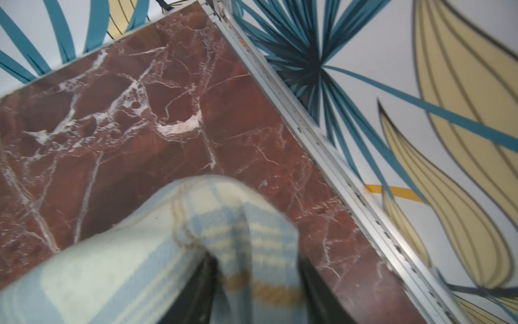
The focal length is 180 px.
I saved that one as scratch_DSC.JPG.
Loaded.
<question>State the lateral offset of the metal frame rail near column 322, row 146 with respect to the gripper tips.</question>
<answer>11.1 cm to the right.</answer>
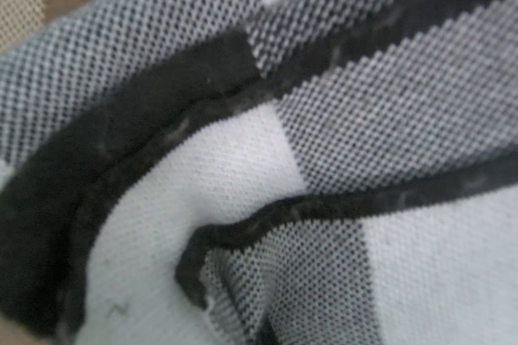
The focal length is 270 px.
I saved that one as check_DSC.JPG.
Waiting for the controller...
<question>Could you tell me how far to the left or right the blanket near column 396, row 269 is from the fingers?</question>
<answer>4.5 cm to the right.</answer>
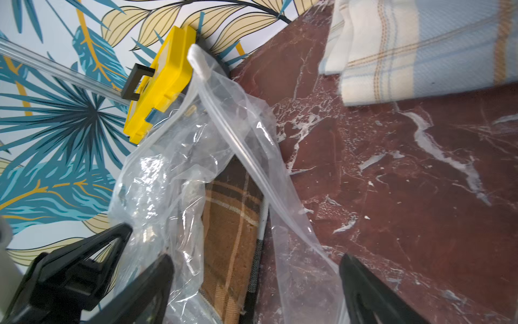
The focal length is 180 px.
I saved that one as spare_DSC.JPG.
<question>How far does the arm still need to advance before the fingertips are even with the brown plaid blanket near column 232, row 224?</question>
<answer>16.8 cm.</answer>
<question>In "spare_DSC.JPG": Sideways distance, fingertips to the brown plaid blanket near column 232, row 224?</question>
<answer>4.0 cm to the left.</answer>
